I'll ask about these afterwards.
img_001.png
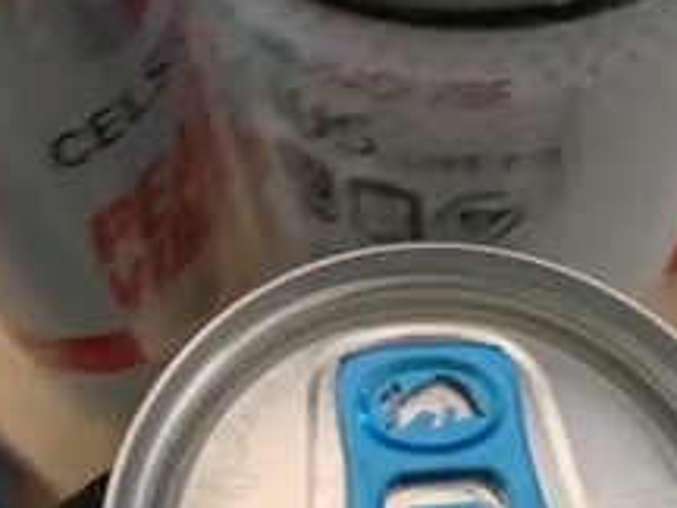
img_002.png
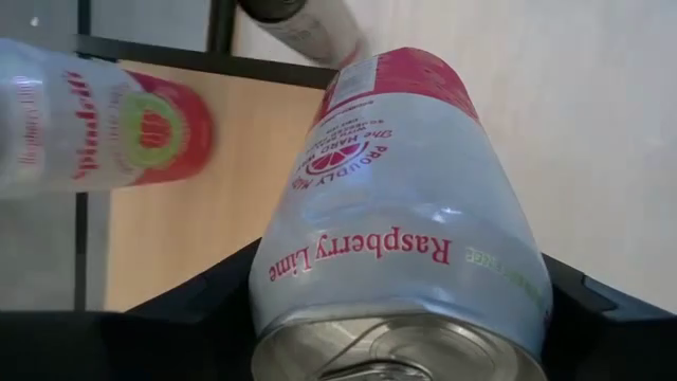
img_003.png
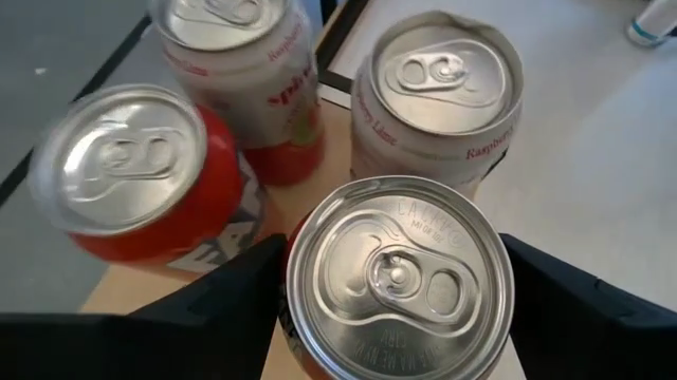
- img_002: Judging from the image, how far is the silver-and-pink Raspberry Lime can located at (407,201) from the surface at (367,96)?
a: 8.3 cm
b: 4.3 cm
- b
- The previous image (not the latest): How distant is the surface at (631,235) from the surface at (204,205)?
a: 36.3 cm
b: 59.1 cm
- a
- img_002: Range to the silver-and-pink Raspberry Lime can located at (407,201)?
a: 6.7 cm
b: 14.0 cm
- a
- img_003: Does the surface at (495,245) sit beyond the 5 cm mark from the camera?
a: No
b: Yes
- b
